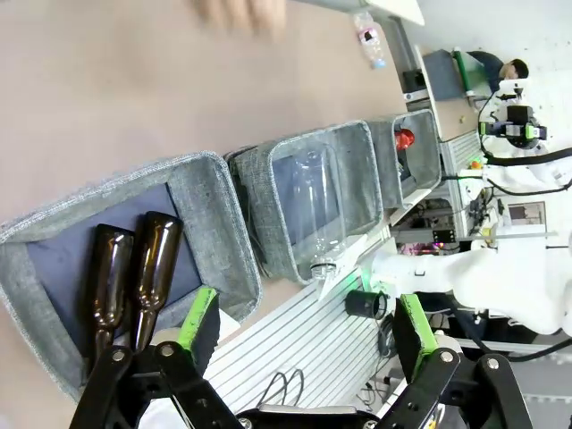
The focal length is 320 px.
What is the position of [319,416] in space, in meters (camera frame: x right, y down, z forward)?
(0.009, 0.053, 0.076)

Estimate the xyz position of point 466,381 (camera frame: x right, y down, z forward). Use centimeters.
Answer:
(5.8, 5.2, 8.4)

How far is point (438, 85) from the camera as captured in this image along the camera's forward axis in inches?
66.81

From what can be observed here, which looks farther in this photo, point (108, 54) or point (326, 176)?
point (326, 176)

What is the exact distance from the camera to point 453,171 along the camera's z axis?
184.9cm

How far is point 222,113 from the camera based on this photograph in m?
0.503

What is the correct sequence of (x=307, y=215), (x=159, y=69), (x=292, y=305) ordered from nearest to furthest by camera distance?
(x=159, y=69), (x=307, y=215), (x=292, y=305)

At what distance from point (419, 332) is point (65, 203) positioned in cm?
29.0

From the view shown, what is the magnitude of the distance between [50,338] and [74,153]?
0.761 ft

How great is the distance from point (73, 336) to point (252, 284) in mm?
253

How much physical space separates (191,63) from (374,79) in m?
0.575

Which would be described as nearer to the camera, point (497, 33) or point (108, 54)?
point (108, 54)

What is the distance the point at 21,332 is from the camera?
0.703 ft

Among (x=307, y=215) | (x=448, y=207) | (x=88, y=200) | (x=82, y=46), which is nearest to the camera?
(x=88, y=200)

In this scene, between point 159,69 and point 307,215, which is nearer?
point 159,69

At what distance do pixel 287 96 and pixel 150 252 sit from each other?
15.83 inches

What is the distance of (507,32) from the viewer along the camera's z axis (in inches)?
88.57

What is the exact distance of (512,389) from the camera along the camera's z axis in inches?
2.80

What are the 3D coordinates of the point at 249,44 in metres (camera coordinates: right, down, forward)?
(-0.068, -0.326, 0.542)

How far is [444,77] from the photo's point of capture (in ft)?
5.392

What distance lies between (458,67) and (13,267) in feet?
6.932

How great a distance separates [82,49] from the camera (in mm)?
342

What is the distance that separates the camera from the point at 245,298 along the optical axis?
44.3 cm
